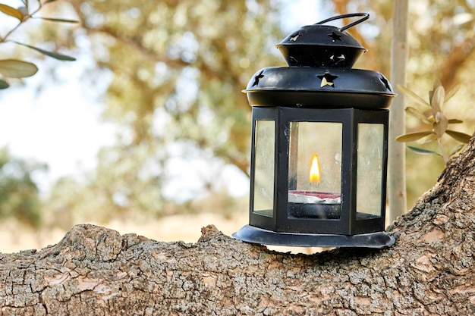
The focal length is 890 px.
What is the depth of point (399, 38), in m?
0.74
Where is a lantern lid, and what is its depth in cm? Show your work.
Pixel: (319, 88)
Edge pixels: (247, 85), (391, 89)
Apparent size = sqrt((391 - 247)^2 + (89 - 85)^2) = 144 px
Real size ≈ 9.3 cm
Distance = focal length * real size / apparent size = 890 * 9.3 / 144 = 57.5 cm
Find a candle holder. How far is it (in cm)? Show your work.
Pixel: (319, 145)
Edge pixels: (315, 245), (326, 20)
Apparent size = sqrt((326 - 315)^2 + (245 - 20)^2) = 225 px
Real size ≈ 14.9 cm
Distance = focal length * real size / apparent size = 890 * 14.9 / 225 = 58.9 cm
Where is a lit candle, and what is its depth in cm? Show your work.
Pixel: (314, 197)
Edge pixels: (313, 154), (319, 217)
Apparent size = sqrt((319 - 313)^2 + (217 - 154)^2) = 63 px
Real size ≈ 4.2 cm
Distance = focal length * real size / apparent size = 890 * 4.2 / 63 = 59.3 cm
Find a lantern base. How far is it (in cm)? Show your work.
Pixel: (312, 239)
Edge pixels: (232, 236), (394, 242)
Apparent size = sqrt((394 - 232)^2 + (242 - 236)^2) = 162 px
Real size ≈ 10.6 cm
Distance = focal length * real size / apparent size = 890 * 10.6 / 162 = 58.2 cm
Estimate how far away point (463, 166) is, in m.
0.60
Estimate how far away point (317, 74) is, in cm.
57.4
